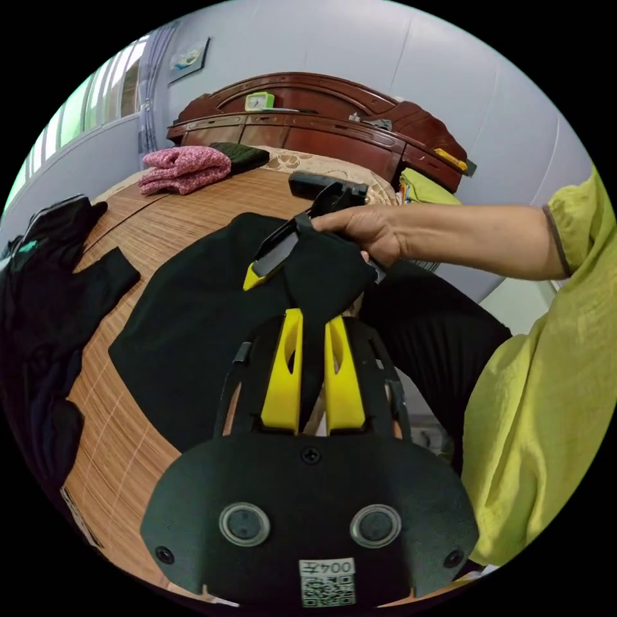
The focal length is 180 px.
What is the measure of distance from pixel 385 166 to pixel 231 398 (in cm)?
111.0

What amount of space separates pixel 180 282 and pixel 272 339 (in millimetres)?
189

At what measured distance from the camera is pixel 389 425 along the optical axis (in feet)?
0.191

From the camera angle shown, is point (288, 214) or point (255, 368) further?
point (288, 214)

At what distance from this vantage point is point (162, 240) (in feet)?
1.130

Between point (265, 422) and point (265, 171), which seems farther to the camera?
point (265, 171)

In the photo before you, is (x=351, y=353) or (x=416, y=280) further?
(x=416, y=280)

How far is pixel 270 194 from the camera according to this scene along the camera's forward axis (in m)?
0.555

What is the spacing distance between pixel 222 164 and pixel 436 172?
1043 millimetres

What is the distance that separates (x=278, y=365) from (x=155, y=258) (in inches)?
17.00

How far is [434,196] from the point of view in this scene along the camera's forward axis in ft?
1.906

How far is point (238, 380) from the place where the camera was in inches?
2.93

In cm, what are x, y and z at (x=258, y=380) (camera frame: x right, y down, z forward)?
(-2.3, 2.9, 7.5)

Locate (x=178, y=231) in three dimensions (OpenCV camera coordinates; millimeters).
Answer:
(-349, -220, 372)

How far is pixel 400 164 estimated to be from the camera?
26.96 inches

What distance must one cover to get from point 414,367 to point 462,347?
0.102 meters

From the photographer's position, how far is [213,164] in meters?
0.512

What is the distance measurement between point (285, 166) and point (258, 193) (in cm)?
40.9

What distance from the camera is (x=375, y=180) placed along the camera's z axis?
70.7 centimetres

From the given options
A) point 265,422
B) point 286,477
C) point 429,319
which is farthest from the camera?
point 429,319

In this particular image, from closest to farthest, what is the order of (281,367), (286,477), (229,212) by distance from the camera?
(286,477)
(281,367)
(229,212)

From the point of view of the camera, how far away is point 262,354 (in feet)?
0.287

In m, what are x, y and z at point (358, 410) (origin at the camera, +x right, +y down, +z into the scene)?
(0.019, 0.038, 0.065)
